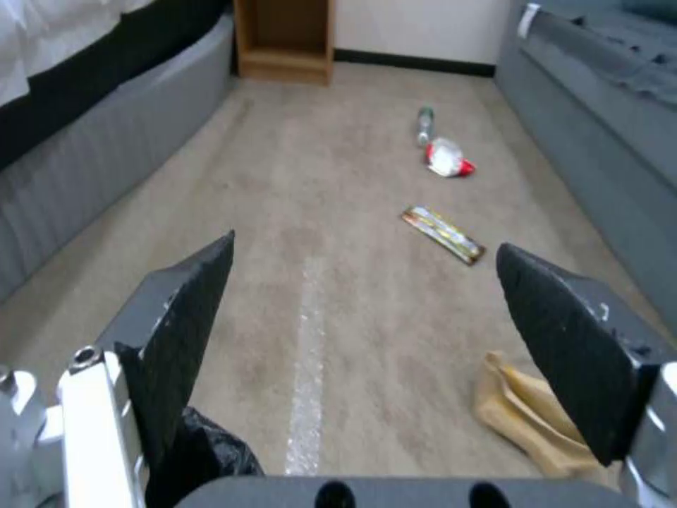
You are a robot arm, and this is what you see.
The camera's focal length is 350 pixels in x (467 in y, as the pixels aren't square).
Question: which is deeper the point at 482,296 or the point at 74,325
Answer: the point at 482,296

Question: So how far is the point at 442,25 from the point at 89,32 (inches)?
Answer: 58.7 inches

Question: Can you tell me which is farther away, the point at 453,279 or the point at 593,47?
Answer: the point at 593,47

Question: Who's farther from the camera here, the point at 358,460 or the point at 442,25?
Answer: the point at 442,25

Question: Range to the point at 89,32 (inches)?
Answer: 26.8 inches

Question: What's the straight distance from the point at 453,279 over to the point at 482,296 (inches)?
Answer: 2.5 inches

